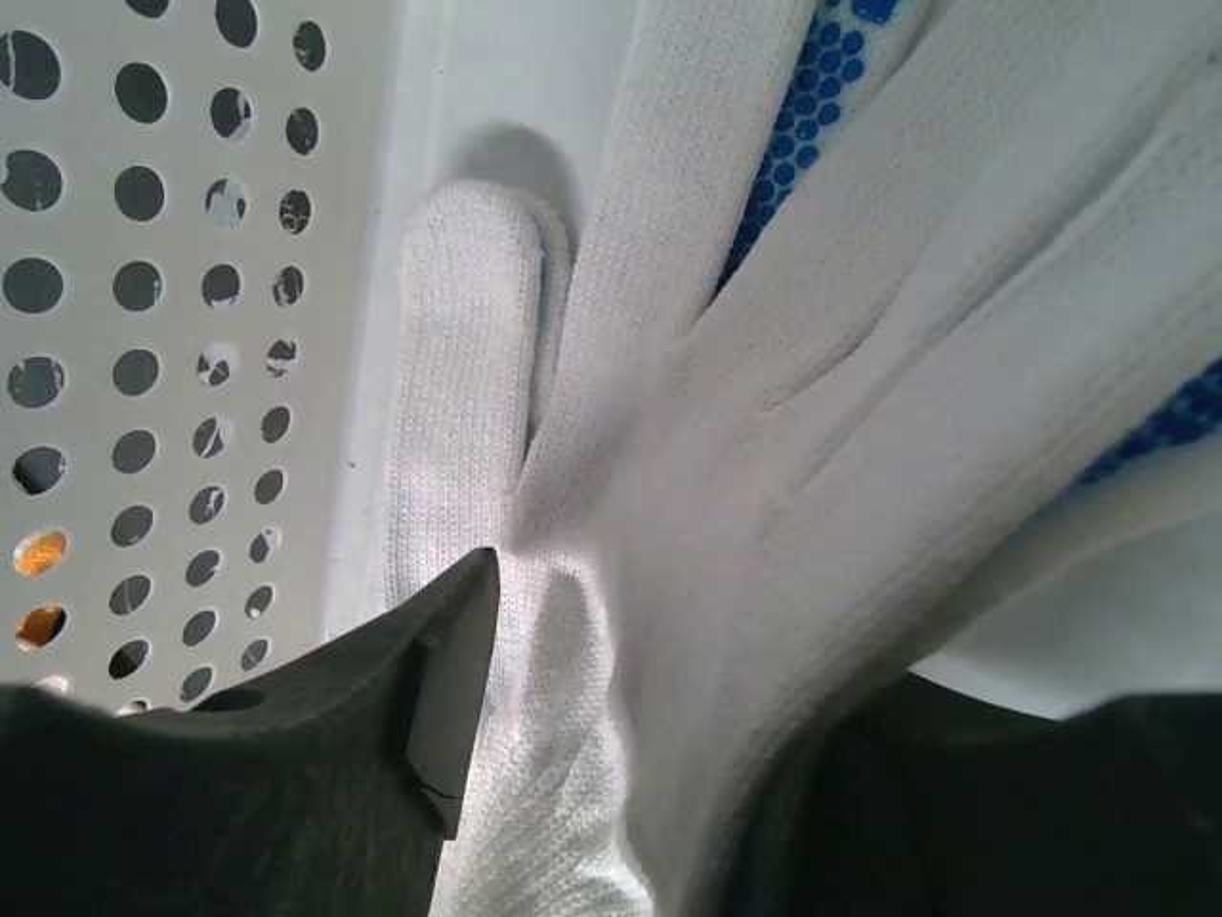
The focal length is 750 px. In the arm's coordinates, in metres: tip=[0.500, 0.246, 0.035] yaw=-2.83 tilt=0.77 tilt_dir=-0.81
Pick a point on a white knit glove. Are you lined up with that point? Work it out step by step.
White knit glove: pixel (766, 476)
Where the gripper would land, going straight down: (599, 565)
Offset right in the image ~ 0.036 m
Offset up in the image ~ 0.024 m
Image right, in the arm's axes = (cos(yaw), sin(yaw)) = (cos(-2.83), sin(-2.83)) = (-0.952, -0.307)
Image up, in the arm's axes = (-sin(yaw), cos(yaw)) = (0.307, -0.952)
Move = offset right * image right + offset up * image up = 0.036 * (-0.952, -0.307) + 0.024 * (0.307, -0.952) = (-0.027, -0.034) m
Goal = tip + move = (0.500, 0.246) + (-0.027, -0.034) = (0.473, 0.212) m
Distance to move = sqrt((-0.027)**2 + (-0.034)**2) = 0.043 m
Lined up (within 0.02 m)? 0.043 >= 0.02, so no
